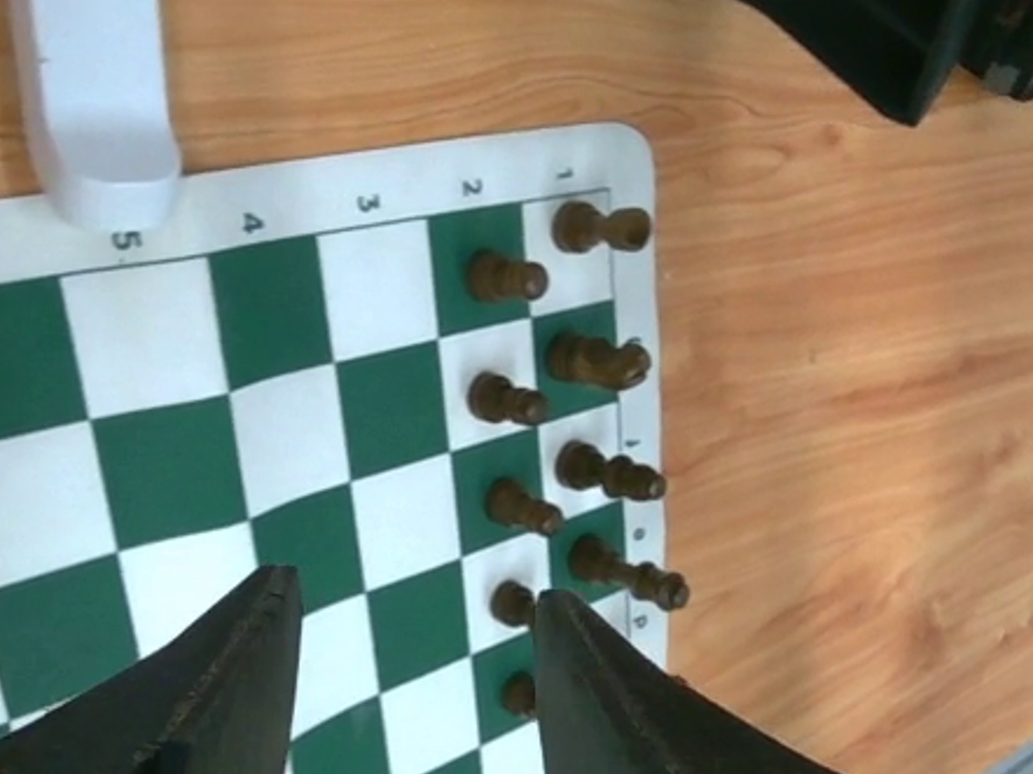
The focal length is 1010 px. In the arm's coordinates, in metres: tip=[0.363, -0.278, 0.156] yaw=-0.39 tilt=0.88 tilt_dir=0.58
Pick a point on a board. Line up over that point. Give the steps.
Board: pixel (169, 415)
Spot straight below the gripper: (115, 454)
Error right in the picture ~ 0.015 m
Error up in the picture ~ 0.009 m
Picture right, in the arm's axes = (cos(yaw), sin(yaw)) = (cos(-0.39), sin(-0.39)) = (0.925, -0.380)
Picture up, in the arm's axes = (-sin(yaw), cos(yaw)) = (0.380, 0.925)
Move = error right * picture right + error up * picture up = 0.015 * (0.925, -0.380) + 0.009 * (0.380, 0.925) = (0.017, 0.003) m
Target = tip + move = (0.363, -0.278) + (0.017, 0.003) = (0.380, -0.275) m
Distance to move = sqrt(0.017**2 + 0.003**2) = 0.017 m
Lined up before the move (within 0.02 m)? 0.017 < 0.02, so yes
